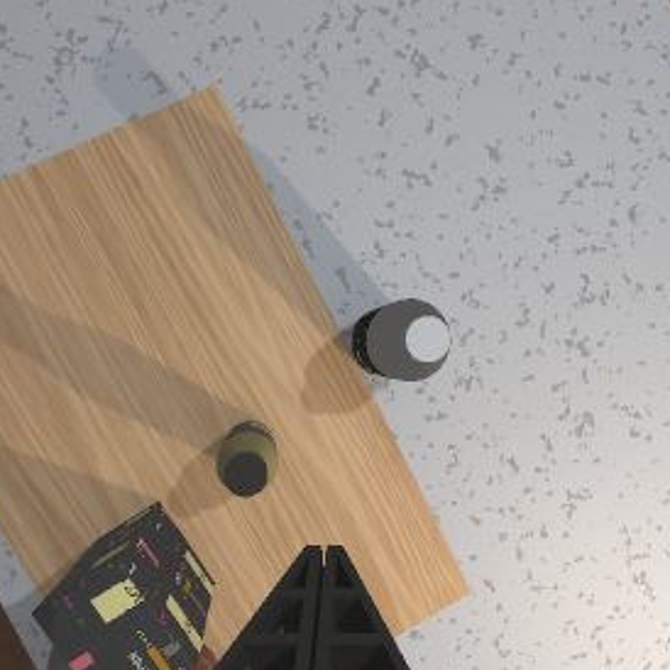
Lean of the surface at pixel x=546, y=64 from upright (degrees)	90 degrees
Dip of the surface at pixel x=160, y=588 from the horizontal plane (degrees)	90 degrees
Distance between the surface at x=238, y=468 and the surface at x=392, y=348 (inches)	5.3 inches
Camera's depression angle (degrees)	83 degrees
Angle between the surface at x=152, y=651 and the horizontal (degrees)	0 degrees
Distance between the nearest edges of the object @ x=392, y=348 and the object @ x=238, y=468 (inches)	3.8 inches
